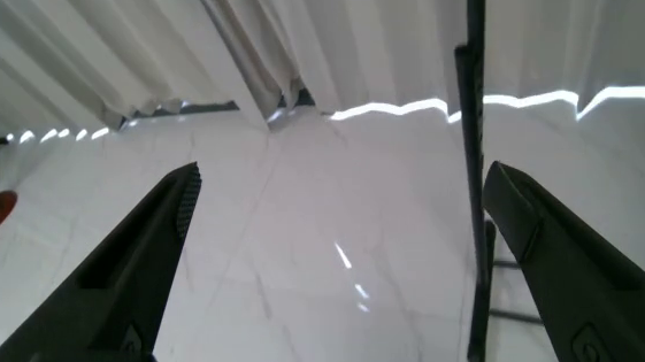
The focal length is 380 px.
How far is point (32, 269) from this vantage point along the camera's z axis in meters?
1.711

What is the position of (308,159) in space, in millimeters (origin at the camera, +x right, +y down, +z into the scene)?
(-60, -89, 1560)

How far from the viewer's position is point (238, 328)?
1170mm

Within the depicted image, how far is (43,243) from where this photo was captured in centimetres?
181.3

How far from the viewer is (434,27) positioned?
4.180ft

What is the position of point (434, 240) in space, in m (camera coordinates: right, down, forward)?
(0.346, 0.188, 1.164)

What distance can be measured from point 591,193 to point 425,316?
24.14 inches

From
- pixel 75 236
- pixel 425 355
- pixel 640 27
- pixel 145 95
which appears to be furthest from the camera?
pixel 145 95

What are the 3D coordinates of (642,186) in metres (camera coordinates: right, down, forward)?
(0.906, 0.016, 1.065)

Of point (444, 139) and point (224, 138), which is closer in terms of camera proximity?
point (444, 139)

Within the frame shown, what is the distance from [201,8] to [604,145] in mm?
1457

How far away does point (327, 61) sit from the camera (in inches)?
58.59

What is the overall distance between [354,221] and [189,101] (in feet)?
4.051

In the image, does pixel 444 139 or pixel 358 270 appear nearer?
pixel 358 270

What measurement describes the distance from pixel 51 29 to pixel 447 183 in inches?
79.38

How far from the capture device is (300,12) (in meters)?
1.338

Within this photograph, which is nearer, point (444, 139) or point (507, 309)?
point (507, 309)

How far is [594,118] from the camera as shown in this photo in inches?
49.12

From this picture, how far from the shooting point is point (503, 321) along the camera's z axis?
947 mm

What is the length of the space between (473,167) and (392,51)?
893 mm

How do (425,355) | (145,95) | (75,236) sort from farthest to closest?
(145,95) → (75,236) → (425,355)

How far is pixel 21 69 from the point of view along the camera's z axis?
202.3 cm

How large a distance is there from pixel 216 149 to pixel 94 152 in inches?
37.34
